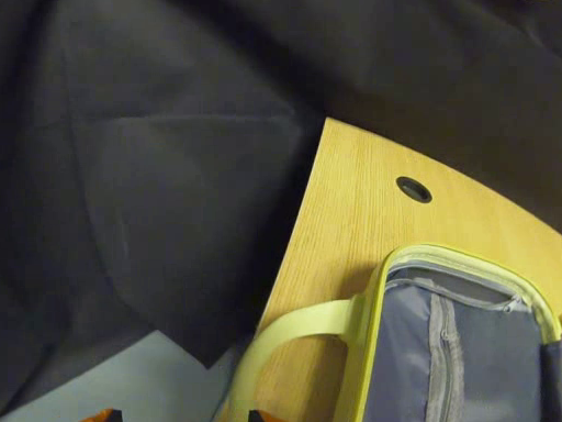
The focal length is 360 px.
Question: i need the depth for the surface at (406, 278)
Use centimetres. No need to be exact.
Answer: 30 centimetres

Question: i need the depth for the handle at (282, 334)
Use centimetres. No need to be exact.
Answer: 21 centimetres

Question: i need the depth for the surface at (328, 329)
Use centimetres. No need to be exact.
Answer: 22 centimetres

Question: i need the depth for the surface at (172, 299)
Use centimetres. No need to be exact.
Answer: 70 centimetres

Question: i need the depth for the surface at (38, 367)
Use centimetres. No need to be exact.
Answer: 53 centimetres

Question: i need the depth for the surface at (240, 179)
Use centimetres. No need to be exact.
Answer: 61 centimetres

